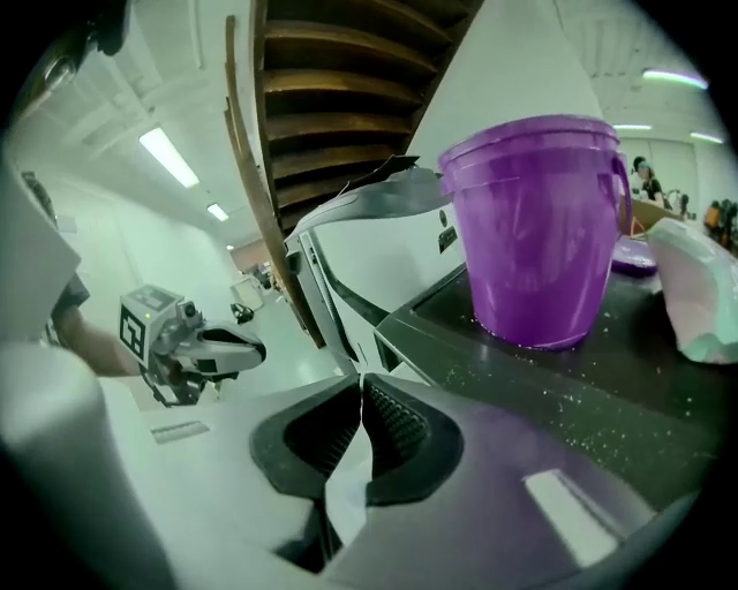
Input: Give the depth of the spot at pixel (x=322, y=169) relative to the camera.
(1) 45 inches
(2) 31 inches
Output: (1) 45 inches
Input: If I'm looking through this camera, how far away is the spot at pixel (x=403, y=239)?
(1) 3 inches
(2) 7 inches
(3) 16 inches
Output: (3) 16 inches
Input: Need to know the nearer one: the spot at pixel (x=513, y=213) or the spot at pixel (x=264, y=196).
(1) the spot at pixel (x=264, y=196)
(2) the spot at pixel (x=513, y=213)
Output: (2) the spot at pixel (x=513, y=213)
